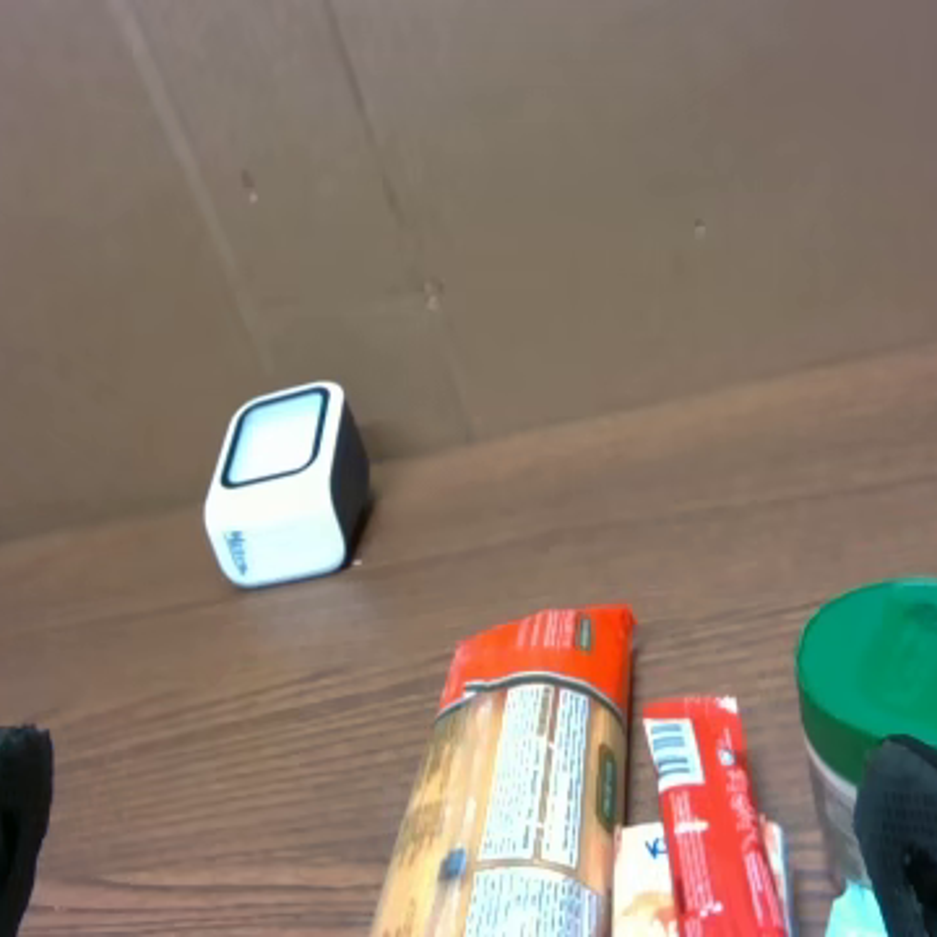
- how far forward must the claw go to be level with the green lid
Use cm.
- about 11 cm
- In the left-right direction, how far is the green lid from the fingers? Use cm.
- right by 12 cm
